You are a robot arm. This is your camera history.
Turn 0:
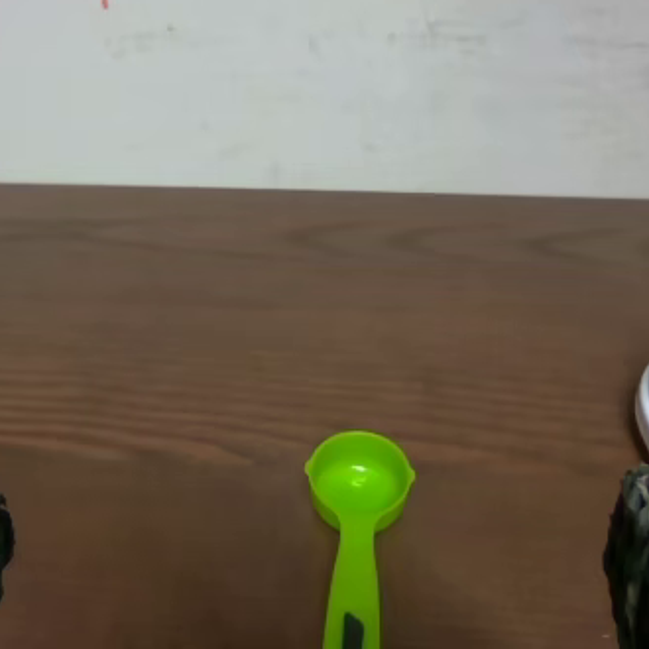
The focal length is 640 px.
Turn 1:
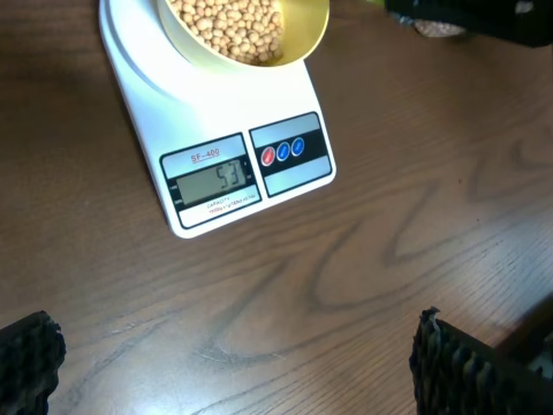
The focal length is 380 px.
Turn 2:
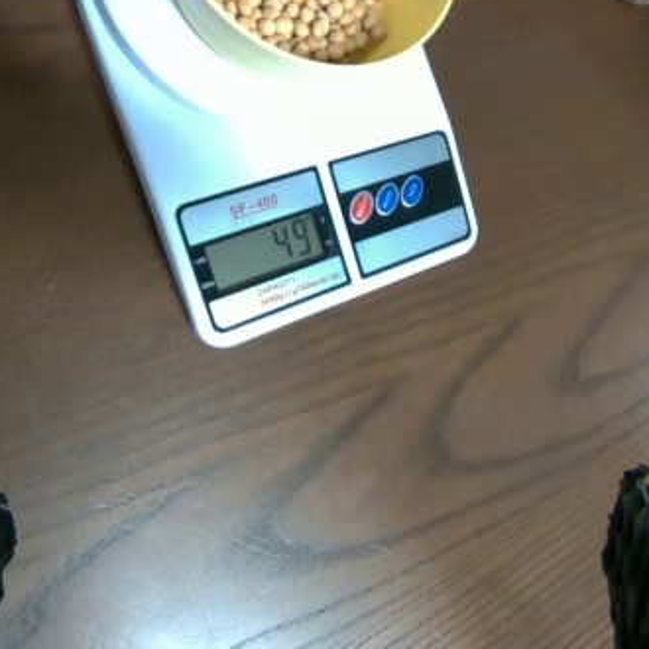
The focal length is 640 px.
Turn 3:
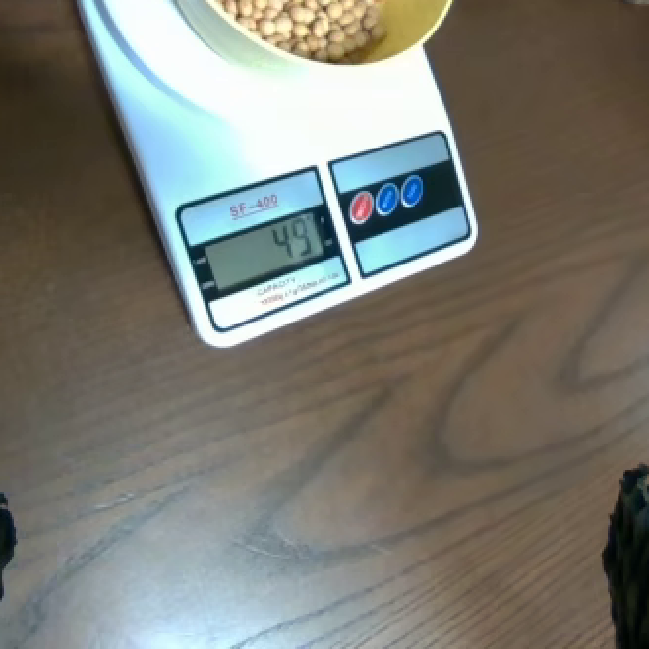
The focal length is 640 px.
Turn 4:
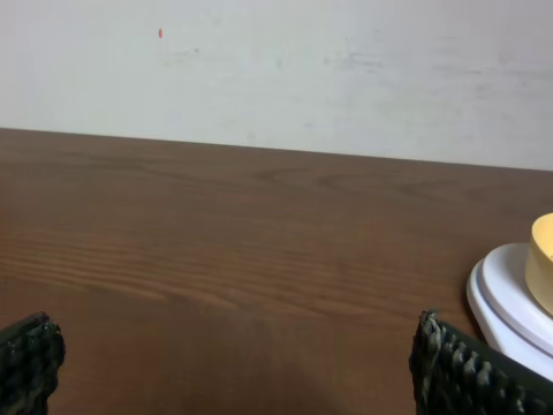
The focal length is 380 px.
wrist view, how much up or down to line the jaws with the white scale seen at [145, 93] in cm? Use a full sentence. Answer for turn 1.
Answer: In the gripper frame, the vertical correction needed to align with the white scale seen at [145, 93] is 2.9cm up.
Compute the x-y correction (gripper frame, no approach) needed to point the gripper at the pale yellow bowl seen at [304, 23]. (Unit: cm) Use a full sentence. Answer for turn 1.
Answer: Depth aside, aligning with the pale yellow bowl seen at [304, 23] needs a move of 4.6cm to the right and 7.3cm up.
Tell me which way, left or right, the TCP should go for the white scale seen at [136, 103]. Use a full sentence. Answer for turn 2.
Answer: The side of the gripper that the white scale seen at [136, 103] is on is the left.
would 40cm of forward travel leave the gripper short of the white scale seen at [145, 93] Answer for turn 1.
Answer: nope
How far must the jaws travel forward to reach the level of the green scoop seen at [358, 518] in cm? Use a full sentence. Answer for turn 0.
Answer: Measured along the approach axis, the fingertips are short of the green scoop seen at [358, 518] by 13.5cm.
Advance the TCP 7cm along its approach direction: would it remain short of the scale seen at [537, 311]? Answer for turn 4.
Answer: yep
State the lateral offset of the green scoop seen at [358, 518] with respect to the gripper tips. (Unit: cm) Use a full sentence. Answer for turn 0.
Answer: I need to move sideways to line up with the green scoop seen at [358, 518], and the move is 2.0cm to the right.
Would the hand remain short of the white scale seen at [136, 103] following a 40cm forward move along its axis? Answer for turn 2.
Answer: nope
